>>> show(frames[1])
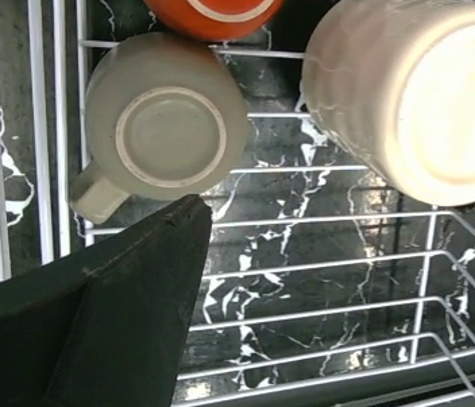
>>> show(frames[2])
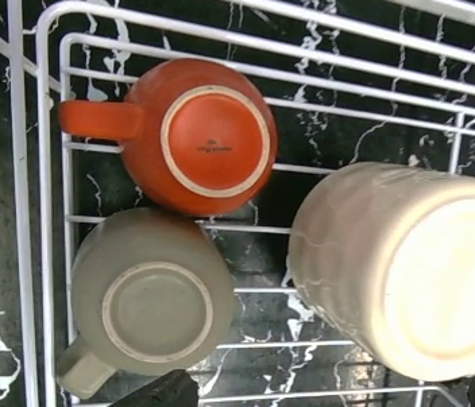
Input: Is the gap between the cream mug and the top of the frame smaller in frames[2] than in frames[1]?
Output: no
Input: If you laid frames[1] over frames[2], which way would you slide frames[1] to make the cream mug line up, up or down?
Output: down
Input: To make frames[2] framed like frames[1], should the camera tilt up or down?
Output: down
